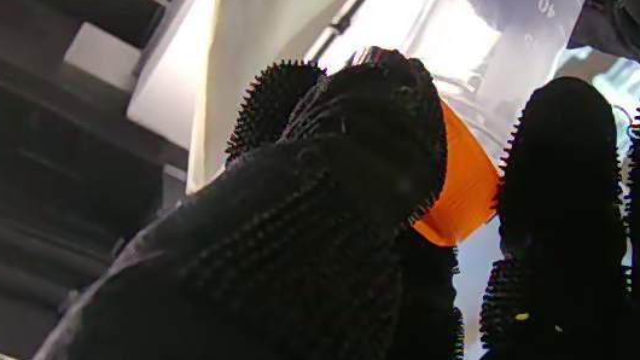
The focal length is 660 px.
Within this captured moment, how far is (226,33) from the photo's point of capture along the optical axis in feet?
6.889

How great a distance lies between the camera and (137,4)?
3.896 meters

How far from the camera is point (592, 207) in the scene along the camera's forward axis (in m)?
0.116

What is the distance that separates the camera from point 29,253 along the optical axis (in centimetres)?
259.7

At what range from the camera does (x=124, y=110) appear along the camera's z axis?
10.946 feet

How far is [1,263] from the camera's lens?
99.87 inches

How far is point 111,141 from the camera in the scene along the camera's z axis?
3.087m

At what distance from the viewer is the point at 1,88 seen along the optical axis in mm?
2976

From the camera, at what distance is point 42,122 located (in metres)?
3.037
